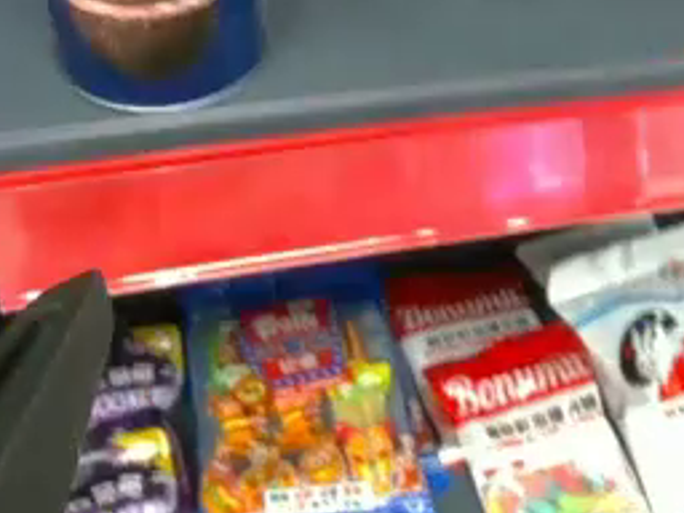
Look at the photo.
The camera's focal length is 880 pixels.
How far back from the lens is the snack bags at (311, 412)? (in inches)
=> 24.8 inches
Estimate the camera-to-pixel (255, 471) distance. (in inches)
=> 23.5 inches
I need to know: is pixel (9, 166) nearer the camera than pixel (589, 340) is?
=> yes
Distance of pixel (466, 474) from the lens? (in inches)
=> 24.7 inches
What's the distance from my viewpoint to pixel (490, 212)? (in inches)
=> 10.8 inches
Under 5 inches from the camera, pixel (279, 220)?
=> no
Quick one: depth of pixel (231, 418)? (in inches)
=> 24.5 inches
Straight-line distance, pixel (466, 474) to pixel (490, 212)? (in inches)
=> 15.5 inches
